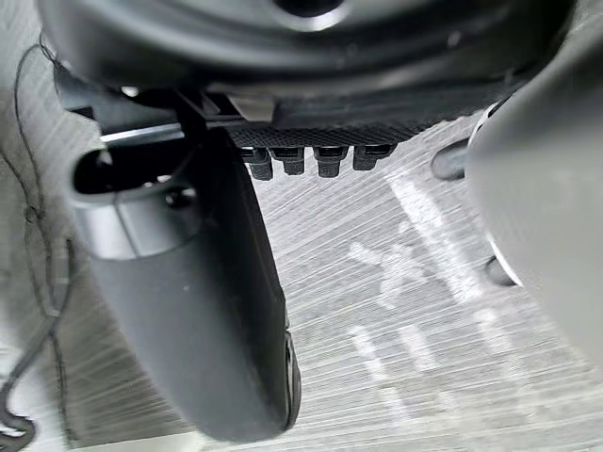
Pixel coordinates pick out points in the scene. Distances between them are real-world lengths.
Query: How far is the point at (99, 122) to the point at (335, 336)? A rough figure will do. Tell me briefly.
Result: Roughly 730 mm.
Query: How far is the point at (354, 34) to the point at (382, 191)? A rough figure will do. Tell me briefly.
Result: Roughly 584 mm.
Query: How far is the point at (319, 291) to the point at (236, 160)? A rough figure will do. Tell me briefly.
Result: Roughly 667 mm.
Query: Out of the point at (99, 122) and the point at (319, 291), which is closer in? Answer in a sentence.
Result: I'd say the point at (99, 122).
